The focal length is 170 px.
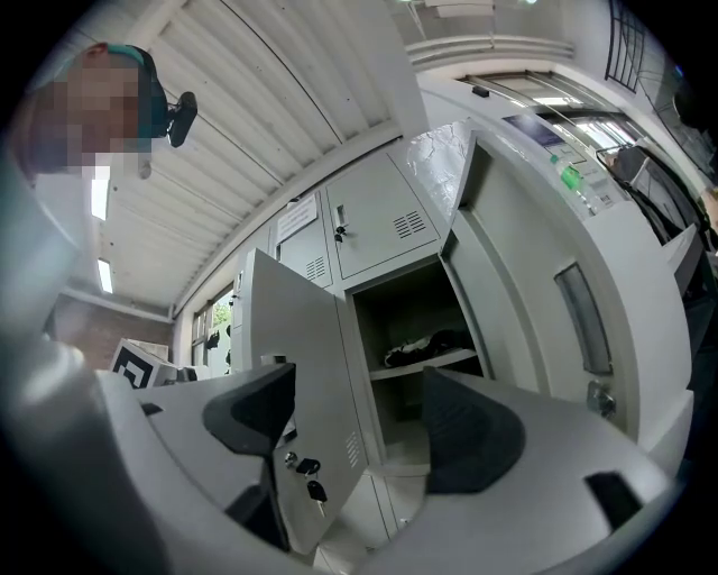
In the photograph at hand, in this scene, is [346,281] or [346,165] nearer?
[346,281]

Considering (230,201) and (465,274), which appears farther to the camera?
(230,201)

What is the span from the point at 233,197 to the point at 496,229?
7.090 feet

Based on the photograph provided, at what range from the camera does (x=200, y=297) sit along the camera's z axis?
2371mm

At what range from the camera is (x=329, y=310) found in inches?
14.87

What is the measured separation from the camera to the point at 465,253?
253mm

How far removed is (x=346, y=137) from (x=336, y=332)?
1.690 metres

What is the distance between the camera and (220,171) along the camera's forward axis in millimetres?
1166

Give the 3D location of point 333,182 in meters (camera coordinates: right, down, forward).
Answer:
(-0.095, -0.387, 0.591)

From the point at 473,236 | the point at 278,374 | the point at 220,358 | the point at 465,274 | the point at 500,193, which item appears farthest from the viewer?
the point at 220,358

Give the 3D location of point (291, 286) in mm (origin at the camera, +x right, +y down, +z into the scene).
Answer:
(-113, 6, 272)

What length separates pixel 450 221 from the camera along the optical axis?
25.2 cm

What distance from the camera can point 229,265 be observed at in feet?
6.412

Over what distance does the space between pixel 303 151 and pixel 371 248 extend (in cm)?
151.5

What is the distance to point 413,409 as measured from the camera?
55.9cm

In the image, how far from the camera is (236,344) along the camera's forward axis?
2.034 feet

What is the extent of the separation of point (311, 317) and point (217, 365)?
318.0 cm

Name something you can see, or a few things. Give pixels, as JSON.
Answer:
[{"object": "small black-headed keys", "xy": [305, 466]}]
